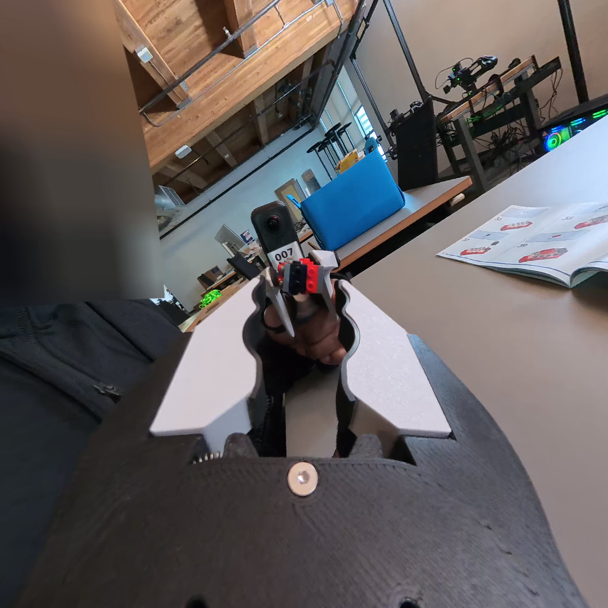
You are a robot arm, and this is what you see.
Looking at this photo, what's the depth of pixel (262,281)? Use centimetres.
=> 12.7 centimetres
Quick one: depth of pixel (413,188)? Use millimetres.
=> 1383 millimetres
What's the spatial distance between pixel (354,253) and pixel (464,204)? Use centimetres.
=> 264.9 centimetres
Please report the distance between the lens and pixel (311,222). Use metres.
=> 1.126 metres
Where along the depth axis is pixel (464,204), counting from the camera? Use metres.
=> 2.872 metres
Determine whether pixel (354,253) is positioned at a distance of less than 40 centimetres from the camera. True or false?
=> False
